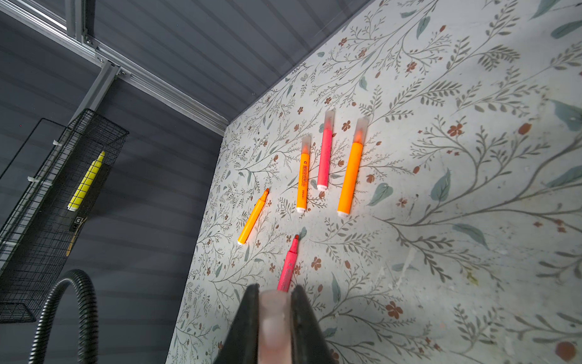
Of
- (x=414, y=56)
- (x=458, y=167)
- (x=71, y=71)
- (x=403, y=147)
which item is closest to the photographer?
(x=458, y=167)

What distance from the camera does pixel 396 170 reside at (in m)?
0.262

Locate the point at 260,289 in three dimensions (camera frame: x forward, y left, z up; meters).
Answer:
(0.359, 0.053, -0.169)

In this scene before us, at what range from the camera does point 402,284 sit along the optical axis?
219mm

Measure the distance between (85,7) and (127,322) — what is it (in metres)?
0.737

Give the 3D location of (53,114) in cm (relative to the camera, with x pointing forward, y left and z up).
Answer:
(48.7, 59.8, 16.0)

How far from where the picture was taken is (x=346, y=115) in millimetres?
351

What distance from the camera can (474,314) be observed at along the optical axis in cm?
17.9

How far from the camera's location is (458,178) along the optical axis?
21.5cm

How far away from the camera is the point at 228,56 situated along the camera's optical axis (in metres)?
0.574

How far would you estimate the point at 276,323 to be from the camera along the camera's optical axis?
2.97 inches

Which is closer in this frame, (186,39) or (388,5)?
(388,5)

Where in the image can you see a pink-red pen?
(287, 267)

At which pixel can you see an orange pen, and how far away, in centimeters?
(254, 218), 42.8 centimeters

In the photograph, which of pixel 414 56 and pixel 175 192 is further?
pixel 175 192

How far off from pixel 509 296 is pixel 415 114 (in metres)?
0.184

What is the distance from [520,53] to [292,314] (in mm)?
299

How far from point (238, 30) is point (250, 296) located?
590 mm

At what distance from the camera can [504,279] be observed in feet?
0.571
